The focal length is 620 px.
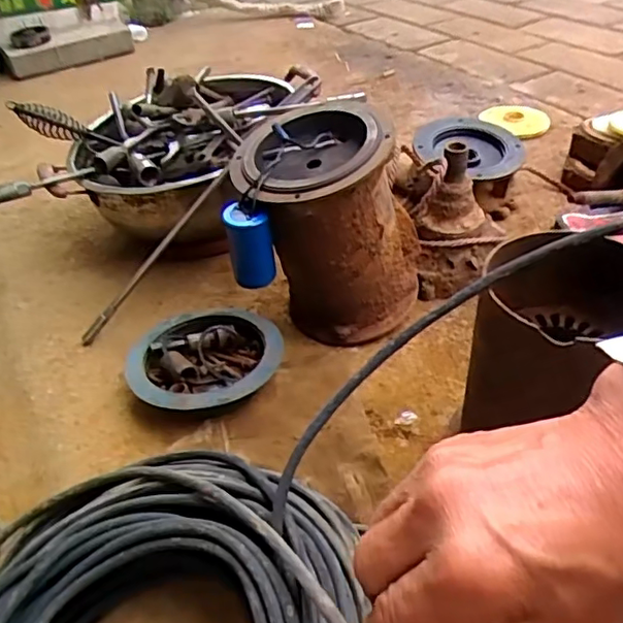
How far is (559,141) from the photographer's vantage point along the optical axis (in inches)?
37.54

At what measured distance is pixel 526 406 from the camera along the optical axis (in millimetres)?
421

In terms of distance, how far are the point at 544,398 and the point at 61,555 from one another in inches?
13.12

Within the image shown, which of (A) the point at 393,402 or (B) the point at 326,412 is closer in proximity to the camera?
(B) the point at 326,412

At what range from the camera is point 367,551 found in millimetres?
236

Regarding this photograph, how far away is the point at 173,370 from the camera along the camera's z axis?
599mm

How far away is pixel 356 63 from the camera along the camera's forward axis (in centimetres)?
134.3

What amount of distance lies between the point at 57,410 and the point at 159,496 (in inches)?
9.12

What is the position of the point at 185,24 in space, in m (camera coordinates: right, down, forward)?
(-0.395, -0.898, 1.930)

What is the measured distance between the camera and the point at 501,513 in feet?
0.663

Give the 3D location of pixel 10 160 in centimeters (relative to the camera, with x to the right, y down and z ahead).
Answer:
(-57.2, -28.7, 117.3)

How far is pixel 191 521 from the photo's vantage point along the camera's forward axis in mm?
398

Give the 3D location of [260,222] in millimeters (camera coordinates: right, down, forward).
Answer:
(-43, -76, 523)

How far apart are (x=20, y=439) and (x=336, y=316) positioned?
0.336 m

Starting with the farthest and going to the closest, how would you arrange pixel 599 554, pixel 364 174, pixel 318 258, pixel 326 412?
pixel 318 258 → pixel 364 174 → pixel 326 412 → pixel 599 554

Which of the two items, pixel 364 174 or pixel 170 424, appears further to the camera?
pixel 170 424

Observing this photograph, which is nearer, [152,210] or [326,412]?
[326,412]

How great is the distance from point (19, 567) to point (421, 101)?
3.250ft

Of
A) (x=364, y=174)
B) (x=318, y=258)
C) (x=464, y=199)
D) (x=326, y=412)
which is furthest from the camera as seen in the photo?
(x=464, y=199)

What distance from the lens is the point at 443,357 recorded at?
61.8 centimetres

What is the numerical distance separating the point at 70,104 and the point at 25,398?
3.845 ft

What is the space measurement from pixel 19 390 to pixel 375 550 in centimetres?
53.3

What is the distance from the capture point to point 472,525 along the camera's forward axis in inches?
7.84
